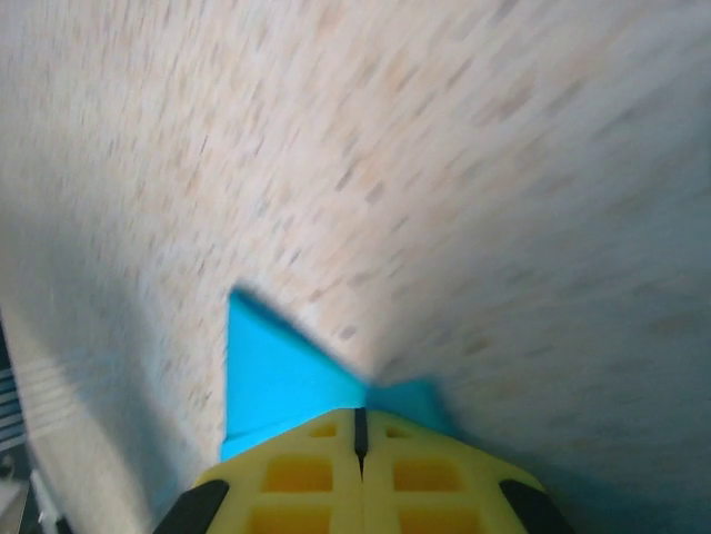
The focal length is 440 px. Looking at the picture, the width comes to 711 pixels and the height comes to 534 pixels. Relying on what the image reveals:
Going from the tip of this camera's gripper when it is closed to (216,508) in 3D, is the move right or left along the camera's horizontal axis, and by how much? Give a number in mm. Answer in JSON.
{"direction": "left", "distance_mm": 20}

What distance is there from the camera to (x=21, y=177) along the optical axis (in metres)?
0.304

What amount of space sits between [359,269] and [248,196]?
0.133 feet

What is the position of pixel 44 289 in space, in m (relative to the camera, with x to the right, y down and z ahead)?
(-0.234, 0.014, 0.322)

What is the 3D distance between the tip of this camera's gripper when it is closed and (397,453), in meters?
0.023

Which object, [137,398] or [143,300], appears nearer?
[143,300]

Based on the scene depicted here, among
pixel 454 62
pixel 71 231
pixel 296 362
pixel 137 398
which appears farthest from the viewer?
pixel 71 231

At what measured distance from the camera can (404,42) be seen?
0.071 meters

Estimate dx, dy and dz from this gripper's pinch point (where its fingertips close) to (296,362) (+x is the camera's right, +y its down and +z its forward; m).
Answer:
(-0.017, -0.012, 0.016)

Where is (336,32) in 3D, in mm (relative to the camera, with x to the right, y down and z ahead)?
(-4, -44, 80)

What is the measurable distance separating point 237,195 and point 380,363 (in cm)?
5.9

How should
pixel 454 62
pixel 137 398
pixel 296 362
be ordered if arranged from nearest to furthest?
1. pixel 454 62
2. pixel 296 362
3. pixel 137 398

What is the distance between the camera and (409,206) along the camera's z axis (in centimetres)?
7.7

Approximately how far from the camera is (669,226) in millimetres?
51

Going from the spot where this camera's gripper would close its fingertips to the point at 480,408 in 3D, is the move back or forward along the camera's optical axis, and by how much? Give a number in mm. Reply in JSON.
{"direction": "back", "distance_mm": 18}

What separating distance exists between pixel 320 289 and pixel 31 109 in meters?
0.252

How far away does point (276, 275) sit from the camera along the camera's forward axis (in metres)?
0.109

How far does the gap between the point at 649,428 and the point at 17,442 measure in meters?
0.787

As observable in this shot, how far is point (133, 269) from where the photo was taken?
7.12 inches

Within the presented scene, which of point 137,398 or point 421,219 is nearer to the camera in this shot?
point 421,219

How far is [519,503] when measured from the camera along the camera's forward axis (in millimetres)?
57

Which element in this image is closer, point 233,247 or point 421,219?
point 421,219

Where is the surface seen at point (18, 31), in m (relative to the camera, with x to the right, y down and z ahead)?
(-0.182, -0.129, 0.232)

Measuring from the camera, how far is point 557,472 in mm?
67

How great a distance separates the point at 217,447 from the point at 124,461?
0.142 m

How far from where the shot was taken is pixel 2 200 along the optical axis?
379 millimetres

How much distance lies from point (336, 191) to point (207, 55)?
0.057 metres
